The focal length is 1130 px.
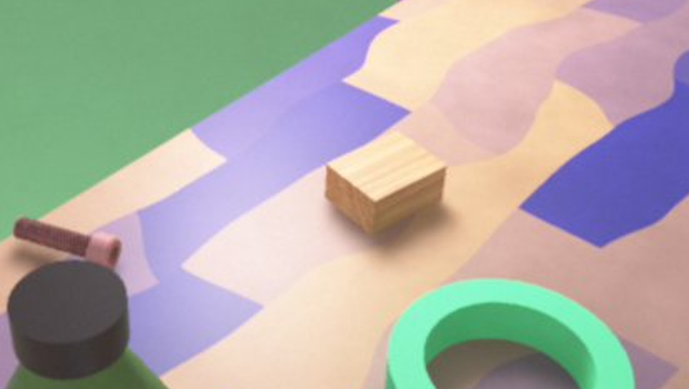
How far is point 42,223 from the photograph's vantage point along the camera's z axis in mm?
577

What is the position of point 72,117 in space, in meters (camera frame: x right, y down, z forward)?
(-0.456, -0.130, 1.875)

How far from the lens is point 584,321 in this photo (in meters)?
0.53

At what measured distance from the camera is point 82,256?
0.57 m

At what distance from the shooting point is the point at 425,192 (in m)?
0.62

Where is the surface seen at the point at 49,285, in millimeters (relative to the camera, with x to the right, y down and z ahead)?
(-75, 23, 287)

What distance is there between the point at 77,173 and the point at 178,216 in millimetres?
1194

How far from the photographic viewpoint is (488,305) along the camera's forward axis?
0.54 m

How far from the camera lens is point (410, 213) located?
0.62m

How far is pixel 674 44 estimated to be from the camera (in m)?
0.78

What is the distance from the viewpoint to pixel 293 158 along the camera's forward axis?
656 millimetres

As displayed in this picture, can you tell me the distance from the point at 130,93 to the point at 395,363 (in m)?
1.51

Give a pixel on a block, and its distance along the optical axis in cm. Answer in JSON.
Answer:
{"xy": [385, 182], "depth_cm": 60.6}

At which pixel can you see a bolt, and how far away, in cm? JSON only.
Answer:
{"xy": [70, 241], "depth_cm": 57.0}
